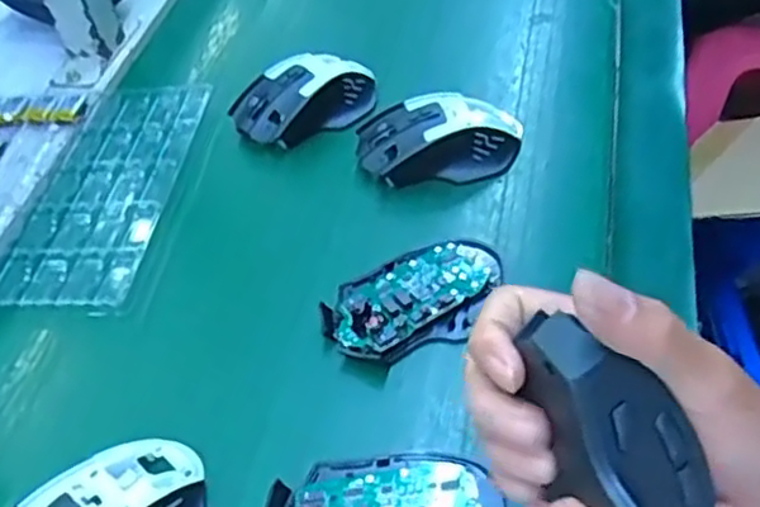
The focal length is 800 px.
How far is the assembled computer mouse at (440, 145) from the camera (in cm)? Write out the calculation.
Endpoints: (357, 142), (523, 136)
Real size ≈ 11.6 cm
Apparent size = √((523 - 357)² + (142 - 136)²) = 166 px
Distance from the camera = focal length · real size / apparent size = 800 · 11.6 / 166 = 55.9 cm
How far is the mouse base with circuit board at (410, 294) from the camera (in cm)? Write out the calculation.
Endpoints: (322, 330), (501, 278)
Real size ≈ 11.1 cm
Apparent size = √((501 - 322)² + (330 - 278)²) = 186 px
Distance from the camera = focal length · real size / apparent size = 800 · 11.1 / 186 = 47.7 cm
